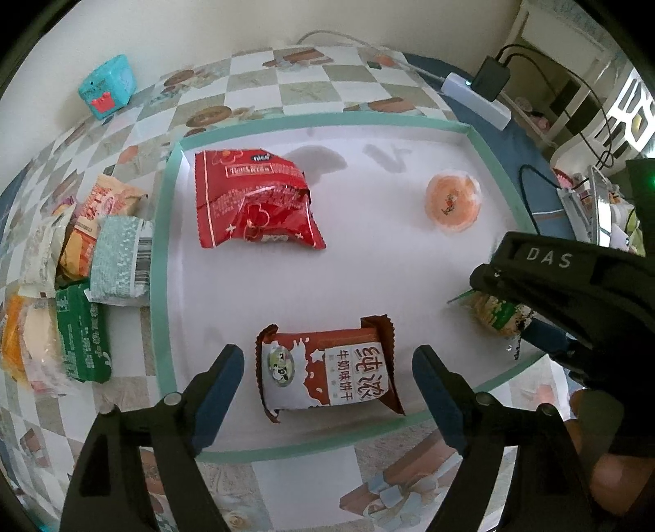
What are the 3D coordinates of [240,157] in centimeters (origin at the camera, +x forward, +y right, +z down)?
(13.2, -5.2, -7.4)

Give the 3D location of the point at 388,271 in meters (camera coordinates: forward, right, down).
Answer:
(0.168, 0.042, -0.007)

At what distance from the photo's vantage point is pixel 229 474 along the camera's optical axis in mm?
119

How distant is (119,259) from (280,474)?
0.174 meters

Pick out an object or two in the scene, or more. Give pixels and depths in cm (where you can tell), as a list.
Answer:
- teal box [109,84]
- brown-and-white milk biscuit pack [328,373]: 12.1 cm
- red snack bag [254,197]: 12.6 cm
- jelly cup [452,201]: 16.3 cm

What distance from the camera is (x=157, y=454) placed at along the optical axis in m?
0.044

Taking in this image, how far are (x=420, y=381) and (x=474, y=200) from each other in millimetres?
129

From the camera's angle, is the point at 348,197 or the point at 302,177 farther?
the point at 348,197

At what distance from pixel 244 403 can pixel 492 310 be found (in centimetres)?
17.2

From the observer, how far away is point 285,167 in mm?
143

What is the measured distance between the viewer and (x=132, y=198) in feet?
0.503

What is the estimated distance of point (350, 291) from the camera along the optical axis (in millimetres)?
162

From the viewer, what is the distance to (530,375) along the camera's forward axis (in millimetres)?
154

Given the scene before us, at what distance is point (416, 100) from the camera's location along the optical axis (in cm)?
24.6

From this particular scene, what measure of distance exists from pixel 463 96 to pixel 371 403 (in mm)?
412

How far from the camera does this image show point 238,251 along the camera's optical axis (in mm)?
164

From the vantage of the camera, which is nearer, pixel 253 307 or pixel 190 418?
pixel 190 418

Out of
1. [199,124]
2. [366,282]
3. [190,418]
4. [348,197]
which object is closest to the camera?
[190,418]
